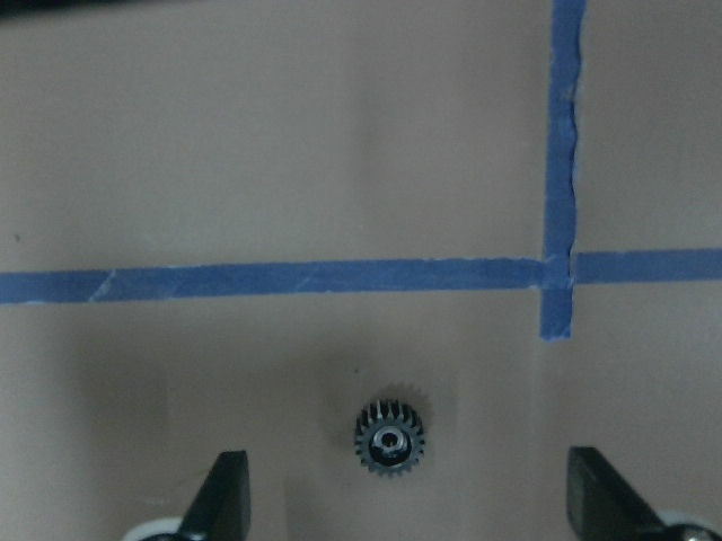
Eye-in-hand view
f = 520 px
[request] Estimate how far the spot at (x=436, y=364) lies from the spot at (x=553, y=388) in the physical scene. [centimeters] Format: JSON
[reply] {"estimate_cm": 3.9}
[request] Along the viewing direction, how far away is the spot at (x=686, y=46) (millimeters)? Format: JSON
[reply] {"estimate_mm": 152}
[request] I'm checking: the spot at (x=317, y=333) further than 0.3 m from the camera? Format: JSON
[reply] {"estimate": false}
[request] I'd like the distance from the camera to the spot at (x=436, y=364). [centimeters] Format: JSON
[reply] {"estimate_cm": 16.7}
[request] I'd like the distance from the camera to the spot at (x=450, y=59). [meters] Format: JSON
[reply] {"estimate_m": 0.152}
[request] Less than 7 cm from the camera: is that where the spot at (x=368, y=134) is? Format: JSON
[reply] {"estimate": false}
